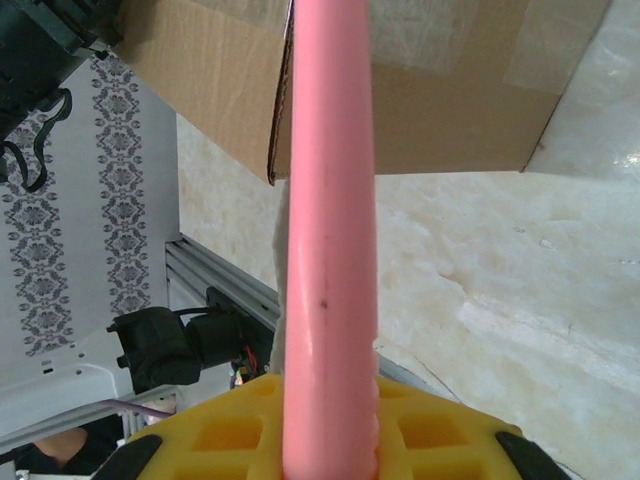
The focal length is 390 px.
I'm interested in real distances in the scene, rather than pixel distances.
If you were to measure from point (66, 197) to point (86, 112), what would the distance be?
0.141m

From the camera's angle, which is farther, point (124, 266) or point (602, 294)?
point (124, 266)

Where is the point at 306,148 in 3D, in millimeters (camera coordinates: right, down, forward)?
(-2, -15, 61)

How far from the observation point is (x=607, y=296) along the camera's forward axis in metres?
0.192

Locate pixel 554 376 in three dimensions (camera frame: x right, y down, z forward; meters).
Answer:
(0.130, 0.073, 0.216)

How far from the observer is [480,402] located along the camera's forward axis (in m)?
0.255

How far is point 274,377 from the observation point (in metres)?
0.087

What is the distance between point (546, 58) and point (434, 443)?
179 mm

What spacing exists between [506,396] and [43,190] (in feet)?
2.265

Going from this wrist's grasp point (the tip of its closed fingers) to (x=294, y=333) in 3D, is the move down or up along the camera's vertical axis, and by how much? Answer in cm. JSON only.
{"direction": "up", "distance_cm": 2.2}

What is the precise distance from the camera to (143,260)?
0.737 metres

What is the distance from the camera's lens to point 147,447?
0.061m

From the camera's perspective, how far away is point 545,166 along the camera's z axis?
207 mm

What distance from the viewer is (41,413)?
1.223ft

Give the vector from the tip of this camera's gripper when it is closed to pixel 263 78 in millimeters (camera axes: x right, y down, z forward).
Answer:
(-17, -83, 19)

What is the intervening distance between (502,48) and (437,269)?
0.484ft

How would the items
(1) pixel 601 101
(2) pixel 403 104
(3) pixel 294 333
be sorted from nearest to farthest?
(3) pixel 294 333
(2) pixel 403 104
(1) pixel 601 101

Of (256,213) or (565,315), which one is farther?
(256,213)

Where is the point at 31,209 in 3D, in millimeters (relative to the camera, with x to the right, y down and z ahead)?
(-454, -55, 612)

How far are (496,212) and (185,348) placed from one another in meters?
0.350

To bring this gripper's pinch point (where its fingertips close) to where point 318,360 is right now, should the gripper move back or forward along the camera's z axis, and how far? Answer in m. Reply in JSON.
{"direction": "back", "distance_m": 0.038}

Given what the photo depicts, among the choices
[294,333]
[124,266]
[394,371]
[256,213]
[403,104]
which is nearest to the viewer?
[294,333]

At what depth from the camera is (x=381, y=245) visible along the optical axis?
309 millimetres

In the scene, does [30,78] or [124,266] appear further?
[124,266]

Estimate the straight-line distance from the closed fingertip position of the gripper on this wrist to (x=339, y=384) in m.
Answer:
0.042

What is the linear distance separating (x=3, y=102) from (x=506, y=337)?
0.320 metres

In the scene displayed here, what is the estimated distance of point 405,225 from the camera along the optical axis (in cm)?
28.7
